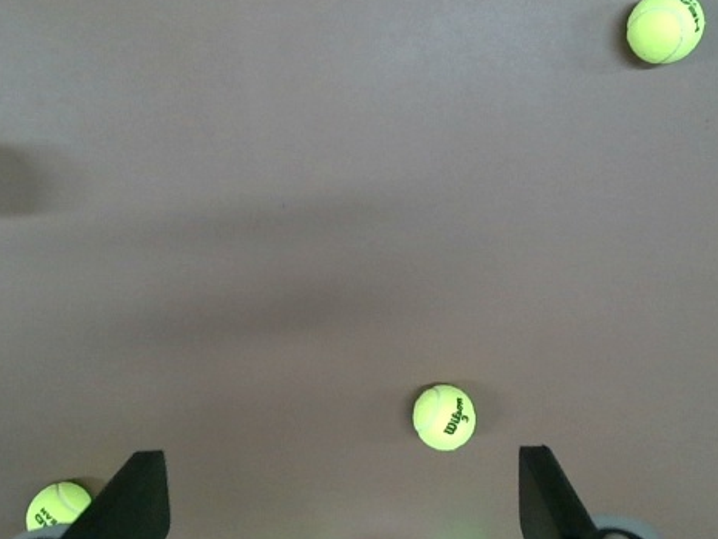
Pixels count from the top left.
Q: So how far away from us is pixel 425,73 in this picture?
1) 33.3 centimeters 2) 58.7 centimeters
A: 2
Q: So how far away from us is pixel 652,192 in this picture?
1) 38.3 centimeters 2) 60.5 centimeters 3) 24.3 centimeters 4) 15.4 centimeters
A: 2
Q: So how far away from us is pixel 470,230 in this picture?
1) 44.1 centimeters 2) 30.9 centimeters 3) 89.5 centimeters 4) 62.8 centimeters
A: 4
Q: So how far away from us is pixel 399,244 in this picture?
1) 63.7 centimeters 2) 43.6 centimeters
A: 1
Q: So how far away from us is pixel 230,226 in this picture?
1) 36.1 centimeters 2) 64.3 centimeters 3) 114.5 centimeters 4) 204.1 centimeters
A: 2
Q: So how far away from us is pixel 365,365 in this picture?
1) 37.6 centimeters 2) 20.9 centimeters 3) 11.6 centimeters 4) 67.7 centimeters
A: 4
